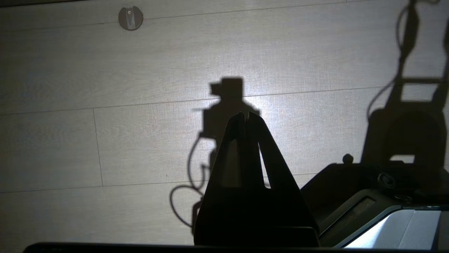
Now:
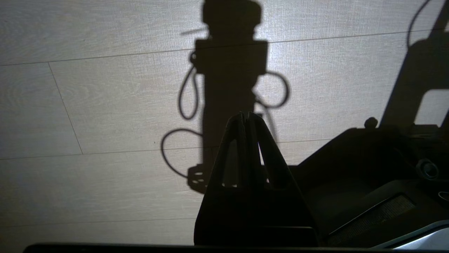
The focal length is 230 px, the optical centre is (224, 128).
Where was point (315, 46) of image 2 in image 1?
[294, 98]
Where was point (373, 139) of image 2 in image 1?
[352, 174]
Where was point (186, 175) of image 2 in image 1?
[191, 208]
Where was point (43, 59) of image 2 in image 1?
[89, 106]
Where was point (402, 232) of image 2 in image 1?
[367, 220]
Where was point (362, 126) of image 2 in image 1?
[341, 162]
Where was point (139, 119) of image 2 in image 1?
[156, 155]
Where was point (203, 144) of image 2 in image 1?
[208, 177]
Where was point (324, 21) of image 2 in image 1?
[298, 81]
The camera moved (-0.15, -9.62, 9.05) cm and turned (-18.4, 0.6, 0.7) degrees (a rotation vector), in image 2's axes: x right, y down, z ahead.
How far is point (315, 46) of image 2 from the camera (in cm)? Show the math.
Match in image 1: (294, 98)
Lens distortion: small
Without the rotation = (294, 98) rotated by (18.4, -0.6, -0.7) degrees = (297, 16)
Disparity in y = 16 − 46 = -30 px
Pixels from centre = 16 − 128 = -112 px
Depth = (focal length × move down − pixels from centre × move ahead) ÷ disparity = (230 × (-9.62) − (-112) × 9.05) ÷ (-30) = (-2212.6 − (-1013.6)) ÷ (-30) = -1199 ÷ (-30) = 40.0 cm
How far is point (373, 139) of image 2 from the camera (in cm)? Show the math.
Match in image 1: (352, 174)
Lens distortion: small
Without the rotation = (352, 174) rotated by (18.4, -0.6, -0.7) degrees = (348, 98)
Disparity in y = 98 − 139 = -41 px
Pixels from centre = 98 − 128 = -30 px
Depth = (focal length × move down − pixels from centre × move ahead) ÷ disparity = (230 × (-9.62) − (-30) × 9.05) ÷ (-41) = (-2212.6 − (-271.5)) ÷ (-41) = -1941.1 ÷ (-41) = 47.3 cm
